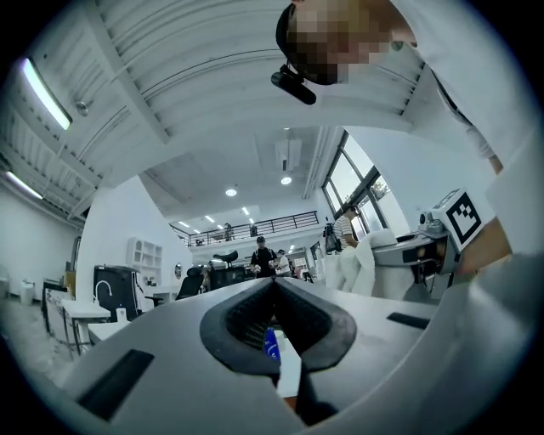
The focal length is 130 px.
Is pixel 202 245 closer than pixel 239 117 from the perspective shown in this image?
No

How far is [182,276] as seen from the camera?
3849mm

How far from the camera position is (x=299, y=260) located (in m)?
7.231

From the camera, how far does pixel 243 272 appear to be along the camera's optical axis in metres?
1.507

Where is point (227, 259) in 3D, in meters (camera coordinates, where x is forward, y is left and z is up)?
(1.667, 0.625, -0.604)

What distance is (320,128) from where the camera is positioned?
13.002ft

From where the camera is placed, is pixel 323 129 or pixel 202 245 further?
pixel 202 245

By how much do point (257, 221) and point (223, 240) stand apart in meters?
2.373

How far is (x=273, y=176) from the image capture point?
21.579ft

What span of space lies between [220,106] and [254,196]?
6474 mm

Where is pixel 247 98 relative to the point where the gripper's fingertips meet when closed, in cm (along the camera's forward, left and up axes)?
(105.9, 29.7, 141.6)

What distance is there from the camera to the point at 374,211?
344.5 cm

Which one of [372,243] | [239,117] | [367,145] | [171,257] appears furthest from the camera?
[171,257]

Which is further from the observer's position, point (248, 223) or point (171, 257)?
point (248, 223)

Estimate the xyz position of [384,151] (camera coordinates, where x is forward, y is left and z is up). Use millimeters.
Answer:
(2186, -2551, 1470)

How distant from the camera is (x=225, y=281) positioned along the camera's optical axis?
1476 millimetres

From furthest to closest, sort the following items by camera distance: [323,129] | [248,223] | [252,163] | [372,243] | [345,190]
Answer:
[248,223] → [252,163] → [345,190] → [323,129] → [372,243]

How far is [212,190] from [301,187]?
16.710ft

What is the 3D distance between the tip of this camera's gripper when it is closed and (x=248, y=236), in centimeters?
721.7

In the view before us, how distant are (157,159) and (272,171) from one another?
5.385 m

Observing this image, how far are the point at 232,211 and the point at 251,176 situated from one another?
9.111ft

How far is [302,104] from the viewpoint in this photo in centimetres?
129.7

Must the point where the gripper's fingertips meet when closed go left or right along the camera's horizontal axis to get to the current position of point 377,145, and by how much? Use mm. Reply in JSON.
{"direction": "right", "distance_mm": 2502}

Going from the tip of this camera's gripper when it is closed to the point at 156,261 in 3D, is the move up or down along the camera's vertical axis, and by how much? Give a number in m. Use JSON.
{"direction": "down", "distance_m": 1.222}

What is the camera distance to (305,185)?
23.638 feet

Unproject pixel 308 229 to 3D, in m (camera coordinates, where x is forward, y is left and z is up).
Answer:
(6.765, -1.965, -0.753)

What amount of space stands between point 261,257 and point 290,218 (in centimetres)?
480.7
